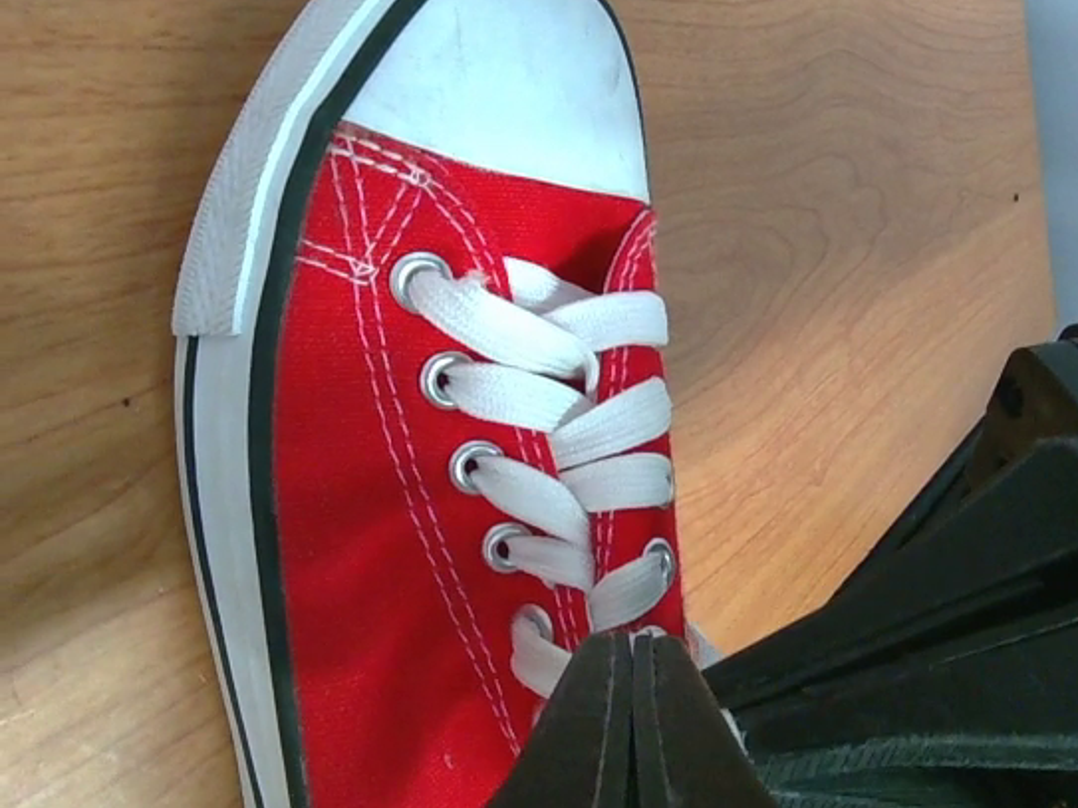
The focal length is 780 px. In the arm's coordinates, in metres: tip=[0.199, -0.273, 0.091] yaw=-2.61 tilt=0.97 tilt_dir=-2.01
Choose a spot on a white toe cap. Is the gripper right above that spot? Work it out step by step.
White toe cap: at (507, 84)
Going straight down, the gripper lands at: (398, 621)
Error right in the picture ~ 0.010 m
Error up in the picture ~ 0.089 m
Picture right, in the arm's axes = (cos(yaw), sin(yaw)) = (cos(-2.61), sin(-2.61)) = (-0.862, -0.507)
Picture up, in the arm's axes = (-sin(yaw), cos(yaw)) = (0.507, -0.862)
Move = error right * picture right + error up * picture up = 0.010 * (-0.862, -0.507) + 0.089 * (0.507, -0.862) = (0.037, -0.082) m
New position = tip + move = (0.199, -0.273) + (0.037, -0.082) = (0.236, -0.355) m
Distance to move = sqrt(0.037**2 + (-0.082)**2) = 0.090 m
Lined up (within 0.02 m)? 0.090 >= 0.02, so no
